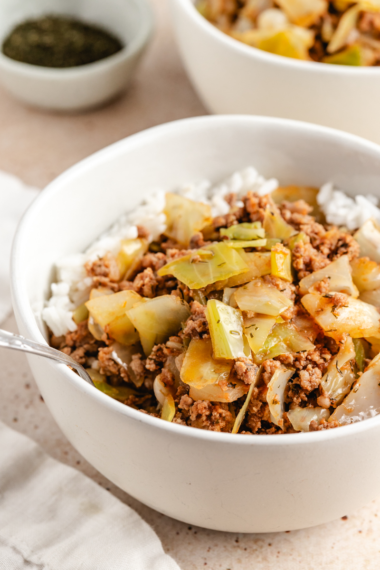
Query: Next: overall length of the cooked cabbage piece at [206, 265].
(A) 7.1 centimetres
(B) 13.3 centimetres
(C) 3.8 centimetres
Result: C
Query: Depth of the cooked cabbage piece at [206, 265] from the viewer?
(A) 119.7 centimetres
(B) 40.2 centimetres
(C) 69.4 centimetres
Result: B
